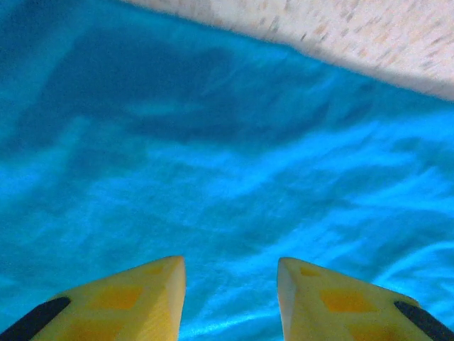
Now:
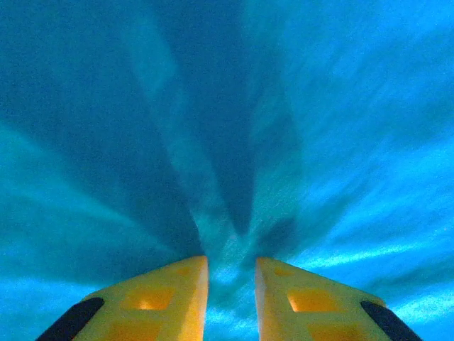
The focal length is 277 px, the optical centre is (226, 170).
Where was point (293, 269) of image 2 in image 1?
on the gripper
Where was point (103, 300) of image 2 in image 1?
on the gripper
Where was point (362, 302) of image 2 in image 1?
on the gripper
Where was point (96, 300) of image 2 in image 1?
on the gripper
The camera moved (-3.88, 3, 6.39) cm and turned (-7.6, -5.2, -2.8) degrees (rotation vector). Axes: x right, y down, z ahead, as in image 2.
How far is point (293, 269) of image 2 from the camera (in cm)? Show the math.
In image 1: it moves with the camera, so can't triangulate
Depth ≈ 7.9 cm
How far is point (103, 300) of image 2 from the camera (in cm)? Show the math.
In image 1: it moves with the camera, so can't triangulate
Depth ≈ 6.3 cm
